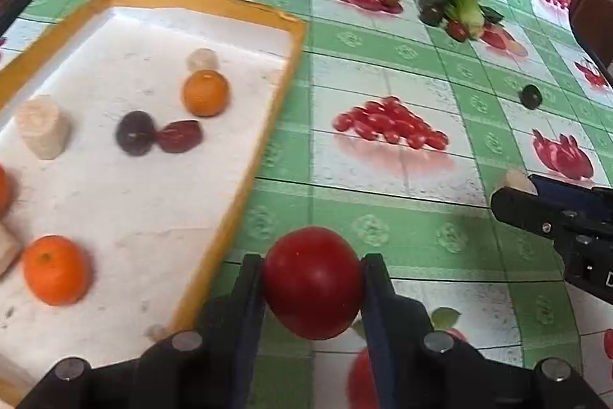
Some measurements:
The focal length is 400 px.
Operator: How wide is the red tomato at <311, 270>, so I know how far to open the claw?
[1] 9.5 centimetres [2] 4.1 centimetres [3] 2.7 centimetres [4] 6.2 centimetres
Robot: 3
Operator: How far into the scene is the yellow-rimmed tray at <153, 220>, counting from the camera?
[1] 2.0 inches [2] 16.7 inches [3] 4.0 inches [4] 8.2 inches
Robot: 4
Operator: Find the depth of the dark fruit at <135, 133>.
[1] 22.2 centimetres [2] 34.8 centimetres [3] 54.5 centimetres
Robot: 1
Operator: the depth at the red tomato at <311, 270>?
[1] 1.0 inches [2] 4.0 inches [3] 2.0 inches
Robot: 2
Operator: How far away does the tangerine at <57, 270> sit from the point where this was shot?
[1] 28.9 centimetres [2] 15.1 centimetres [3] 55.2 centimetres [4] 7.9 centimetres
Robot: 2
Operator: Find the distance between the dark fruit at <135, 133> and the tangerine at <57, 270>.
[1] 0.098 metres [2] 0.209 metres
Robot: 1
